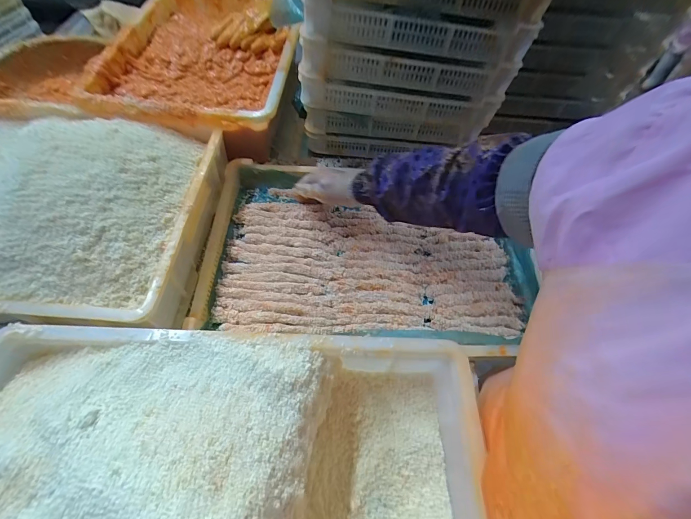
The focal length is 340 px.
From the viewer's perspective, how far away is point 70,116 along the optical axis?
2.385ft

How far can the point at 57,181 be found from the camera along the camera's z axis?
0.49 meters

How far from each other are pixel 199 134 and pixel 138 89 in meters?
0.26

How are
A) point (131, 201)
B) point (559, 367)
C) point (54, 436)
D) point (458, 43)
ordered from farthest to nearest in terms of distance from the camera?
1. point (458, 43)
2. point (131, 201)
3. point (54, 436)
4. point (559, 367)

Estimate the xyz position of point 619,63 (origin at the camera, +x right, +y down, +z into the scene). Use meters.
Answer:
(0.762, -0.545, 0.936)

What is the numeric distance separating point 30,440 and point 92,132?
48.9 centimetres

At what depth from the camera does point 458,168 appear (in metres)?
0.45

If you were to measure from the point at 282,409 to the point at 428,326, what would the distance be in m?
0.28

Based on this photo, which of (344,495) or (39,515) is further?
(344,495)

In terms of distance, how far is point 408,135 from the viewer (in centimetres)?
76.9

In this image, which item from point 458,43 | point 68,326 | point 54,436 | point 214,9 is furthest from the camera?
point 214,9

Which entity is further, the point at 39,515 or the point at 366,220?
the point at 366,220

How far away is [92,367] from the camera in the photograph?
410mm

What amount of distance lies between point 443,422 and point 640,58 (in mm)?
1068

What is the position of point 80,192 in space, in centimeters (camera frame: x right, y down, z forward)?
(-39.2, -9.9, 49.8)

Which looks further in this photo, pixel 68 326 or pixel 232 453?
pixel 68 326

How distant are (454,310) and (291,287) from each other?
28.4 cm

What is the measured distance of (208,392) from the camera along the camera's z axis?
390 mm

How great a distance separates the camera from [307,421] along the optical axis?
15.50 inches

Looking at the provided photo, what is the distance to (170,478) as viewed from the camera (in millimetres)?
325

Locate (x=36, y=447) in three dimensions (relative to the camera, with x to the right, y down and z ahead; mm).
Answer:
(-311, 189, 340)

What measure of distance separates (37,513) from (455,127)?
0.83 m

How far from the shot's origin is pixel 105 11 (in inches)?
41.02
